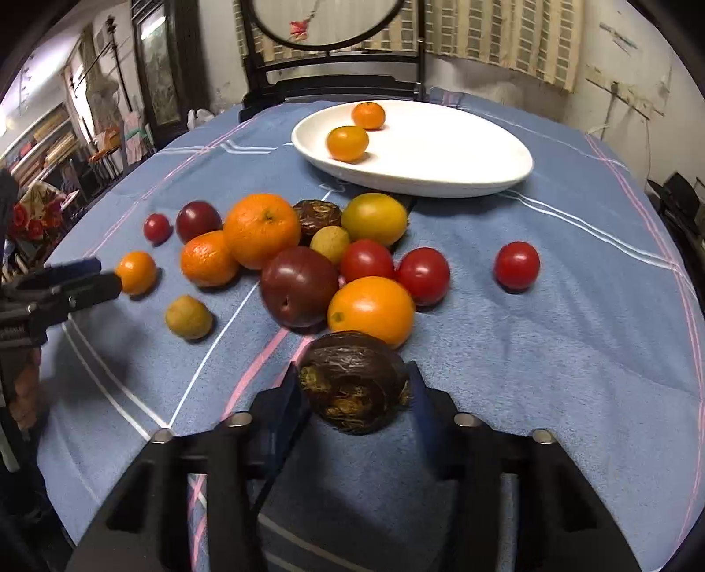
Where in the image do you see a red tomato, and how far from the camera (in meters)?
(517, 265), 0.139 meters

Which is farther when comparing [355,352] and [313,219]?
[313,219]

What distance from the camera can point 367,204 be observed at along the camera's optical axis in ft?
0.525

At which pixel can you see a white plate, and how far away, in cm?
(463, 163), 24.4 cm

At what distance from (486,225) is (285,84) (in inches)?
19.93

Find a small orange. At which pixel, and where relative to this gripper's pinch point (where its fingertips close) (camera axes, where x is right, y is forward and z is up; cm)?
(136, 272), offset (-16.5, 2.6, 5.7)

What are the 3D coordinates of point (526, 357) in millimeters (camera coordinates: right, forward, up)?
(94, 124, -32)

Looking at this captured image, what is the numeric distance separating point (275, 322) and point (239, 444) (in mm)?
89

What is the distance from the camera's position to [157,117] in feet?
3.678

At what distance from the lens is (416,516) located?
86 mm

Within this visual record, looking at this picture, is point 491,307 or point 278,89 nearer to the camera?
point 491,307

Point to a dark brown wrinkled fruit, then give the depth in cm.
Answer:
[352,386], 9.6 cm

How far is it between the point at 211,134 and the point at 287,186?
12.84 inches

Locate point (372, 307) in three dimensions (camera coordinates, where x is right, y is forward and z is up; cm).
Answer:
(0.8, 11.4, -0.3)

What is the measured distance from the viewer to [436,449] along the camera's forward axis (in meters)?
0.070

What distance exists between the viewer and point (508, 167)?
227mm

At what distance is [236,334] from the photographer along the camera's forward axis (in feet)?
0.475

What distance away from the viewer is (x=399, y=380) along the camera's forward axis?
0.101 meters

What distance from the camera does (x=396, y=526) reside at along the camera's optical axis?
0.084m

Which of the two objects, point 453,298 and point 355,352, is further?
point 453,298

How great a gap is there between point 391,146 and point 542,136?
33.4 centimetres

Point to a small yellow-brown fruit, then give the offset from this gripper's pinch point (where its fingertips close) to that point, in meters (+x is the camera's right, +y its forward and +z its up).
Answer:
(189, 317), offset (-0.093, 0.002, 0.027)
